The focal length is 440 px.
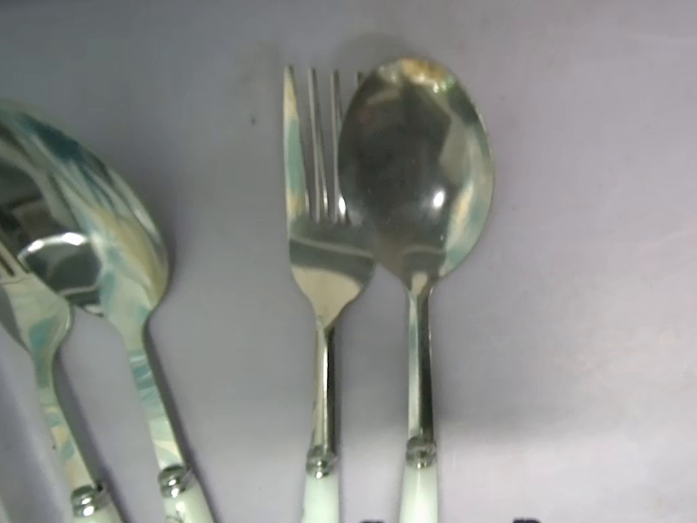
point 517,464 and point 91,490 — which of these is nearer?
point 517,464

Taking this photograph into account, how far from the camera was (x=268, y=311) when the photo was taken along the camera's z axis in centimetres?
13.1

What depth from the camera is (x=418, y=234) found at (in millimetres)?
104

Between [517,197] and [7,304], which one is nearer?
[517,197]

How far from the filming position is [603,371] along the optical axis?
110 mm

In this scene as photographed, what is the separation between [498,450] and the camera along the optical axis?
0.400 ft

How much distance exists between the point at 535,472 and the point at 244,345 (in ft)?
0.300

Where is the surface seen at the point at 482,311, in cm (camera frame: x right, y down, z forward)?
(3.6, 1.3, 11.5)

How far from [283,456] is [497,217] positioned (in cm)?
9.2

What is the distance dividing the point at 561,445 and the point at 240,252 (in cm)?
10.3

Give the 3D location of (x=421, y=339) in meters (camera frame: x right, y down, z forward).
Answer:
(0.020, 0.020, 0.120)

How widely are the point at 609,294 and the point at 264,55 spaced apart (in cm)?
10.3

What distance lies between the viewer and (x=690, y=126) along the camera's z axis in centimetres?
9.3

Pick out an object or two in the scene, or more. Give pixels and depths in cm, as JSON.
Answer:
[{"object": "spoon", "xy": [417, 166], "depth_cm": 9.8}, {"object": "fork", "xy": [321, 262], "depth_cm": 12.2}]

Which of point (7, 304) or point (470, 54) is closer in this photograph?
point (470, 54)

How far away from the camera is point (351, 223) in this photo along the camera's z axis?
0.379ft

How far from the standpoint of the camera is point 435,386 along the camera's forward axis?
0.123 m

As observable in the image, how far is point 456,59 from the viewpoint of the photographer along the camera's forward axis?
4.13 inches
